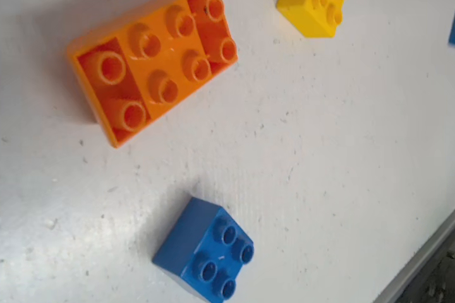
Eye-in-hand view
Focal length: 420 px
**In top-left-origin pixel coordinates, is the y of the small blue brick near <205, 252> minus the y of the orange oblong brick near <141, 62> positive or negative?
A. positive B. negative**
A. positive

**Would the orange oblong brick near <141, 62> appear on the right or left if this photo were shown mirrored?
A. right B. left**
A. right

